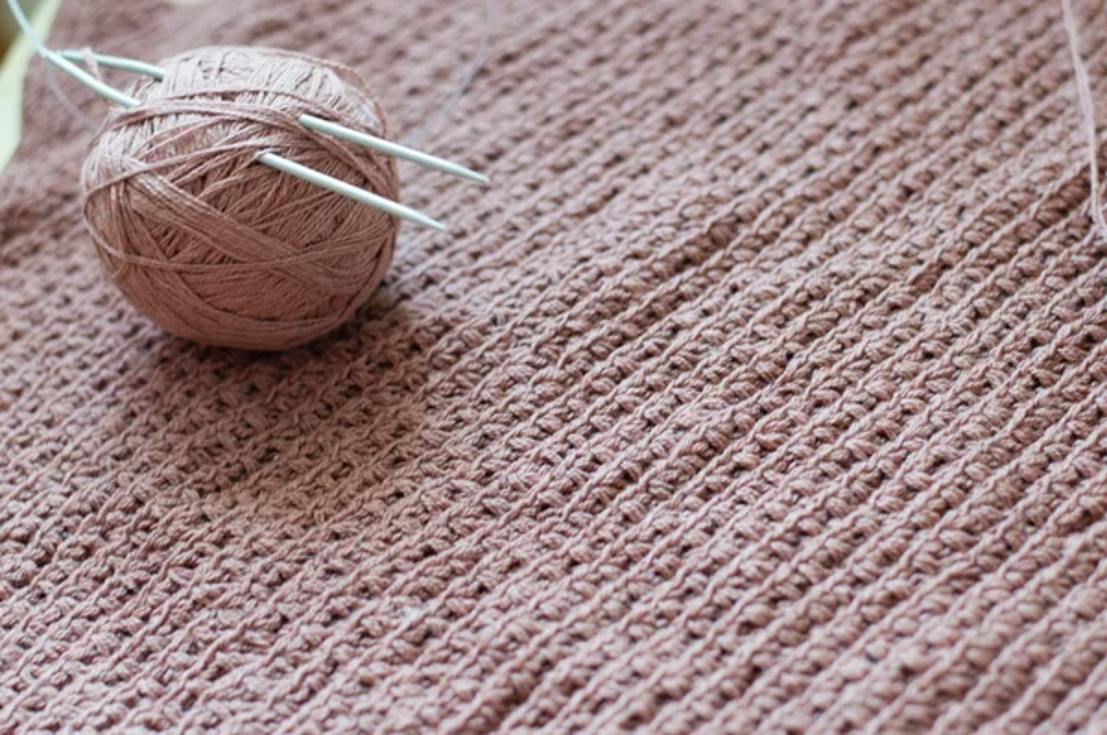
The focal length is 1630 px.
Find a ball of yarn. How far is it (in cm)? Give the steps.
Pixel: (237, 204)
Opposite edges: (115, 111), (362, 300)
Apparent size = √((362 − 115)² + (300 − 111)²) = 311 px
Real size ≈ 8.6 cm
Distance from the camera = focal length × real size / apparent size = 1630 × 8.6 / 311 = 45.1 cm
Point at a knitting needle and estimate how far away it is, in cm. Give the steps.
Pixel: (310, 124)
Opposite edges: (67, 50), (488, 180)
Apparent size = √((488 − 67)² + (180 − 50)²) = 441 px
Real size ≈ 12.3 cm
Distance from the camera = focal length × real size / apparent size = 1630 × 12.3 / 441 = 45.5 cm
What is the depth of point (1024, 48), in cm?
53.2
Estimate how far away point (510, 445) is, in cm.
47.1
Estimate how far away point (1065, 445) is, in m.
0.454
